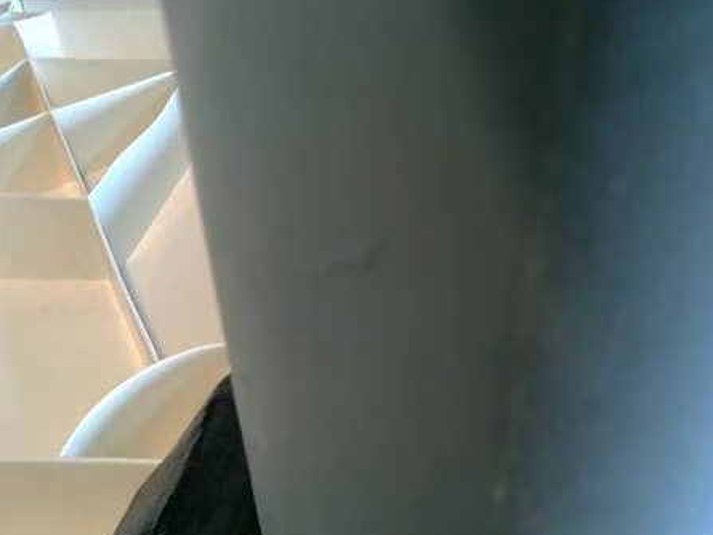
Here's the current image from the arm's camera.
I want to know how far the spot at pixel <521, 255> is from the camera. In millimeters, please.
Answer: 46 mm.
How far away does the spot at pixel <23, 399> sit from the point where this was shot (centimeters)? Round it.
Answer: 19 cm.
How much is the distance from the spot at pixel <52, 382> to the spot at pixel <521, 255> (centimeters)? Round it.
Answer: 18 cm.
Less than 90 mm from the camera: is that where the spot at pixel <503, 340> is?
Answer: Yes.
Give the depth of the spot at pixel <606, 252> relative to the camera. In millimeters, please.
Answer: 45 mm.
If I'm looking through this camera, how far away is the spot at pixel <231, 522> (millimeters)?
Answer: 58 mm.
